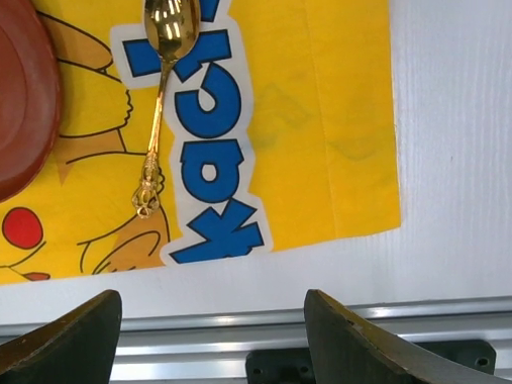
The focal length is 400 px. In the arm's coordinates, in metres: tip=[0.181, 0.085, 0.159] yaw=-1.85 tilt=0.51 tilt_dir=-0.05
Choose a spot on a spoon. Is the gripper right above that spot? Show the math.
Spoon: pixel (156, 106)
Spot straight below the gripper: (239, 193)
Offset right in the picture ≈ -0.057 m
Offset up in the picture ≈ 0.058 m
Picture right, in the arm's axes = (cos(yaw), sin(yaw)) = (cos(-1.85), sin(-1.85)) = (-0.276, -0.961)
Picture up, in the arm's axes = (-sin(yaw), cos(yaw)) = (0.961, -0.276)
Move = offset right · picture right + offset up · picture up = -0.057 · (-0.276, -0.961) + 0.058 · (0.961, -0.276) = (0.071, 0.039) m
Goal = tip + move = (0.181, 0.085) + (0.071, 0.039) = (0.252, 0.124) m
Distance to move = √(0.071² + 0.039²) = 0.081 m
Lined up (within 0.02 m)? 0.081 ≥ 0.02, so no
